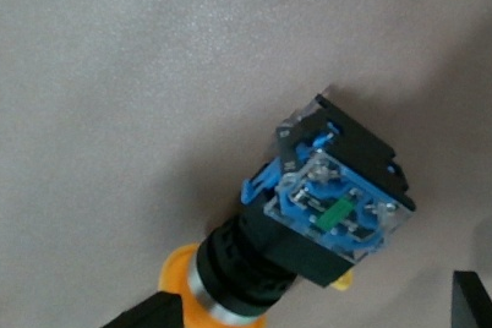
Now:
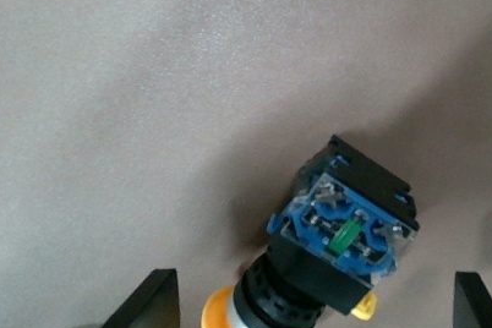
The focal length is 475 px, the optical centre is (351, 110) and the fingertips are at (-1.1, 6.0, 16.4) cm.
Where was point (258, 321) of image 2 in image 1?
[222, 288]
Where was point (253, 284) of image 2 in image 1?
[222, 253]
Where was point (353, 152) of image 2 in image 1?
[342, 117]
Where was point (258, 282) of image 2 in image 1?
[228, 252]
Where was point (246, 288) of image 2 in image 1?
[213, 255]
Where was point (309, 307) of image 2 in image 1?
[279, 278]
